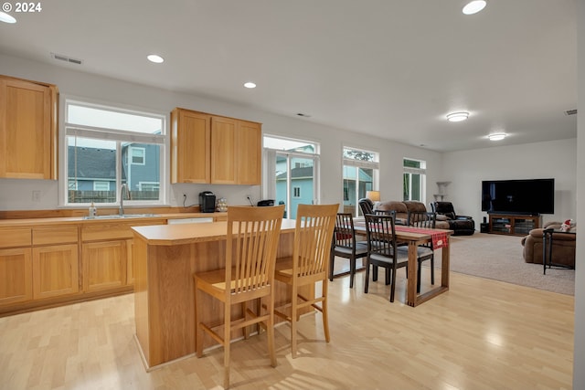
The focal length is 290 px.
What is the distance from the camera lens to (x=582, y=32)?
1663mm

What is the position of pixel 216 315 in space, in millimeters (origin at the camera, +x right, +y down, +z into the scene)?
(-595, 940, 2240)

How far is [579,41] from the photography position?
168 centimetres

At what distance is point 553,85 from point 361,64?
2802mm

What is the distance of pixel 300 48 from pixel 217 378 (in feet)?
9.86

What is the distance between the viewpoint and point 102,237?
3.24 metres

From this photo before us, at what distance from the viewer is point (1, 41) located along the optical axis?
9.49 feet

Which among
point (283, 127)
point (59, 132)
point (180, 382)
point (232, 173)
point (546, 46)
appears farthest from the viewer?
point (283, 127)

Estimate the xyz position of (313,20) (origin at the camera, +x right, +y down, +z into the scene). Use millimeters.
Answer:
(187, -1522, 2508)

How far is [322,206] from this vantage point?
84.6 inches

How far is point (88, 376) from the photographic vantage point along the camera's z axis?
74.5 inches

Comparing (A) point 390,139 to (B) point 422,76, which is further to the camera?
(A) point 390,139

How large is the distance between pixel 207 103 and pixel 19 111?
227cm

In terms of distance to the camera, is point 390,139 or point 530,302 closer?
point 530,302

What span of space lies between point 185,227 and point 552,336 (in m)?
3.23

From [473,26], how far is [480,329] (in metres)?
2.70

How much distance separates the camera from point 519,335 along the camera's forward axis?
2.46 meters

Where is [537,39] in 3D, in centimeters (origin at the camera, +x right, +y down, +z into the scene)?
(236, -149, 276)

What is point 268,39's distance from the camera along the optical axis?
9.28ft

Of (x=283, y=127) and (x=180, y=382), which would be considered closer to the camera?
(x=180, y=382)

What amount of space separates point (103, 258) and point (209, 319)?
1.85 meters

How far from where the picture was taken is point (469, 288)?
369cm

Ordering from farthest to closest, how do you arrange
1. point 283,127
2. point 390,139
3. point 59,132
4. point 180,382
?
point 390,139 → point 283,127 → point 59,132 → point 180,382
